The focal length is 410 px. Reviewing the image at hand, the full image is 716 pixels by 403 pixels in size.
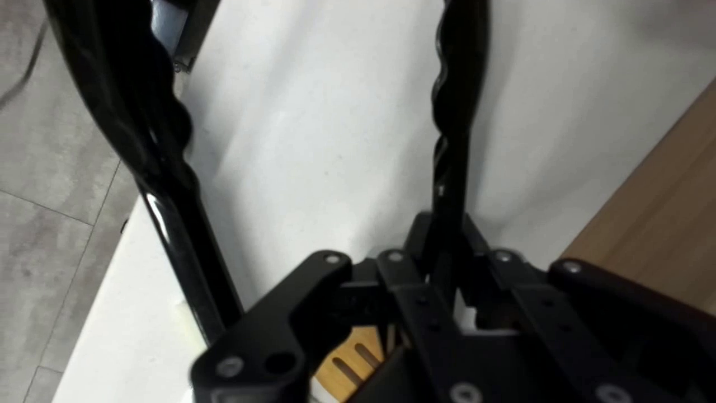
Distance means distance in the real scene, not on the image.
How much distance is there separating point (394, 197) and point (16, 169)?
3.688ft

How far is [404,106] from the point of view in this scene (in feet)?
0.494

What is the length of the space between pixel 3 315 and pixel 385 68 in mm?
1345

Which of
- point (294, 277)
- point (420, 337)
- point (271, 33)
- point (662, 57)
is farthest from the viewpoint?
point (662, 57)

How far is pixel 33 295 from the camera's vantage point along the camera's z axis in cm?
105.2

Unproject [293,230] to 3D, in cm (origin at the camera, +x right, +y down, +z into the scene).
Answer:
(-2.7, 1.1, 16.2)

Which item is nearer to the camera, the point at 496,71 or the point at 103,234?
the point at 496,71

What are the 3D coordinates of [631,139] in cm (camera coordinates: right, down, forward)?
(11.1, -2.6, 16.9)

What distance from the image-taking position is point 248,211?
0.512 feet

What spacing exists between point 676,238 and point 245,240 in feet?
0.518

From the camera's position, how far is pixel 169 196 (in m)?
0.131

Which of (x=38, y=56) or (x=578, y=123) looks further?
(x=38, y=56)

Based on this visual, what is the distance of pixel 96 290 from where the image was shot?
1069mm

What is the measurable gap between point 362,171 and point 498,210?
0.061 metres

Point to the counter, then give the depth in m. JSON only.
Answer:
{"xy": [324, 140], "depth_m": 0.151}

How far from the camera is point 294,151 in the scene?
0.151m

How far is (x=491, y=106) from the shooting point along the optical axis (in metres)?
0.155

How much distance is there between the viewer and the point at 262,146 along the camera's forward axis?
0.148 metres
